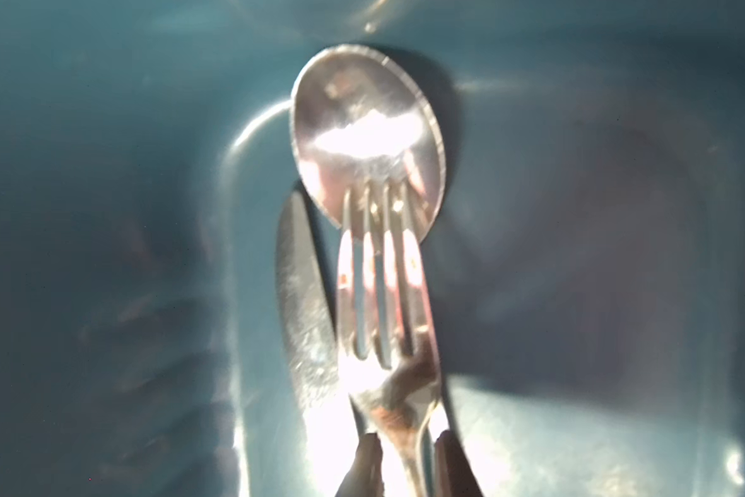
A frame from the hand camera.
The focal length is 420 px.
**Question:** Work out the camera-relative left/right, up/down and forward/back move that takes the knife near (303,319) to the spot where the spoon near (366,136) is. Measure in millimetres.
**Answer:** 19 mm to the right / 44 mm up / 19 mm back

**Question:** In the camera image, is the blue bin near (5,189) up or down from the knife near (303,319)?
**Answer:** up

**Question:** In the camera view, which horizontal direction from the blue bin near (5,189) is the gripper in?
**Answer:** right

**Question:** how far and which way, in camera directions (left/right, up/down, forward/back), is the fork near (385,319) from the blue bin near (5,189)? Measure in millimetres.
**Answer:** 63 mm to the right / 29 mm down / 37 mm forward

